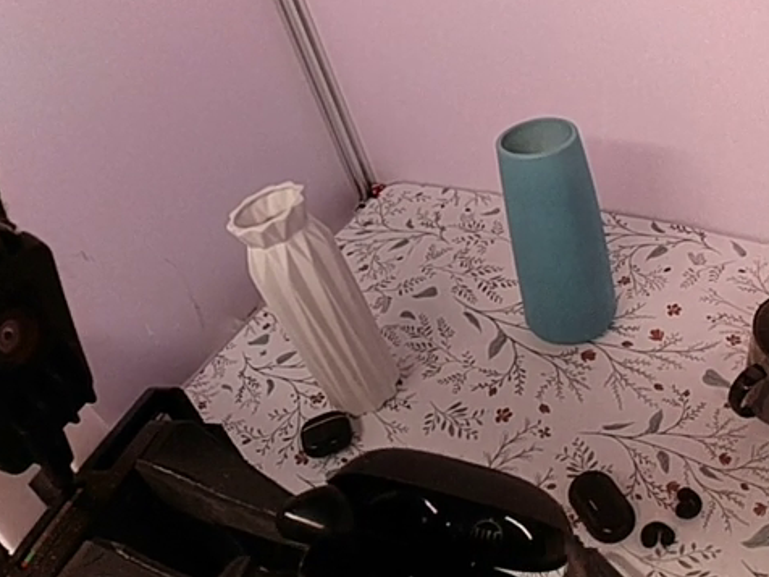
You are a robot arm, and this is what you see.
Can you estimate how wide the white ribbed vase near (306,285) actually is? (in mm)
approximately 75 mm

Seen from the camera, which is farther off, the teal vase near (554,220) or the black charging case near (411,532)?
the teal vase

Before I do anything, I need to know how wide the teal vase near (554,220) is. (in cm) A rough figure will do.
approximately 8 cm

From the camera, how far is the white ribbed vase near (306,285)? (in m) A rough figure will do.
approximately 0.45 m

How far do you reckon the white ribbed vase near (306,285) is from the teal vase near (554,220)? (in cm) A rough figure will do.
approximately 21 cm

